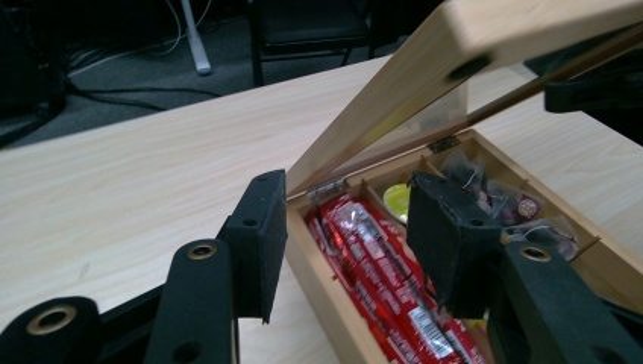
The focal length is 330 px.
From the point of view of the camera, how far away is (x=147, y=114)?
1.480 m

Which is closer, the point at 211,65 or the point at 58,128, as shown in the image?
the point at 58,128

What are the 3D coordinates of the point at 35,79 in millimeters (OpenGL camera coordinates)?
(-1151, 413, -1315)

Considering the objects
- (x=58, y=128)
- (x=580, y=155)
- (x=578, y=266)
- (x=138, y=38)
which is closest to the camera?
(x=578, y=266)

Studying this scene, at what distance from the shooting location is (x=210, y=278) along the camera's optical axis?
61 millimetres

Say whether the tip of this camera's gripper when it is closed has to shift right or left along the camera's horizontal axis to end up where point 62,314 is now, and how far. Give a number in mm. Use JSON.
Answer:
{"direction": "left", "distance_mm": 54}

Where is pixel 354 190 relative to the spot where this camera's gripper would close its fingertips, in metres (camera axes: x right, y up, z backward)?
(0.019, 0.000, -0.182)

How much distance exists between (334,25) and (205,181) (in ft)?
3.178

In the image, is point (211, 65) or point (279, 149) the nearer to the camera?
point (279, 149)

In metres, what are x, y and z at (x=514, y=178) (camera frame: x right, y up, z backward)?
(0.185, 0.004, -0.313)

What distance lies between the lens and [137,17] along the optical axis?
5.100 ft

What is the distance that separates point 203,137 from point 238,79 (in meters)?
1.363

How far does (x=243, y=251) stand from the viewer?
7.4 centimetres

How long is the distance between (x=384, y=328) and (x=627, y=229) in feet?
1.091

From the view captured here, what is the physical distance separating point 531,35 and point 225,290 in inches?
3.21

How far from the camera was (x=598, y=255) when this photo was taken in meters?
0.269

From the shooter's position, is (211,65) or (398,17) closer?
(398,17)

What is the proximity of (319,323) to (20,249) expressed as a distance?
0.998ft

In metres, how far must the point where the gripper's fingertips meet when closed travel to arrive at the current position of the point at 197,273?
0.062

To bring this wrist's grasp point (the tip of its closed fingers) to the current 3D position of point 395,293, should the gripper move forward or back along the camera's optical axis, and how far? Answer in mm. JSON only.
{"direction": "forward", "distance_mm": 122}

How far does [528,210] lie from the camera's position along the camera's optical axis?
0.966 ft

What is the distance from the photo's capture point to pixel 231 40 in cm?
197.3

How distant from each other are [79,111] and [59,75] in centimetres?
19.1

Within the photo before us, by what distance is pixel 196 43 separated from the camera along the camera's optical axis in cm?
185.8

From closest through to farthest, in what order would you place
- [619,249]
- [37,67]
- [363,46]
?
[619,249] < [363,46] < [37,67]

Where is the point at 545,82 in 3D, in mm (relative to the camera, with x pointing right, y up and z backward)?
(177, 79, -259)

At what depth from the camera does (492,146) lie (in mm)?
336
